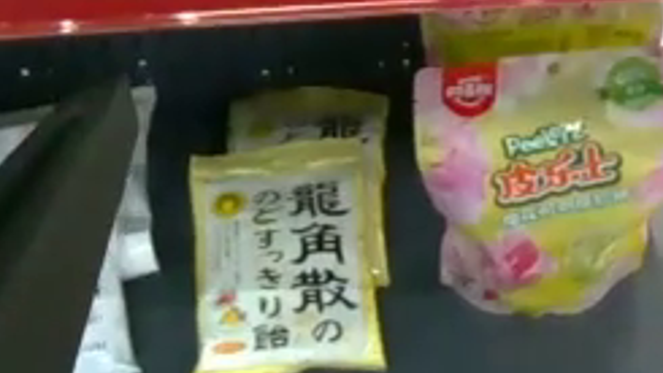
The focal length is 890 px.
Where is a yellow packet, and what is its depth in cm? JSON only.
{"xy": [288, 322], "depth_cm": 61.7}
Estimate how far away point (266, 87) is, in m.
0.76
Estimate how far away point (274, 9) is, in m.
0.28
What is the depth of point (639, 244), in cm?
64.0
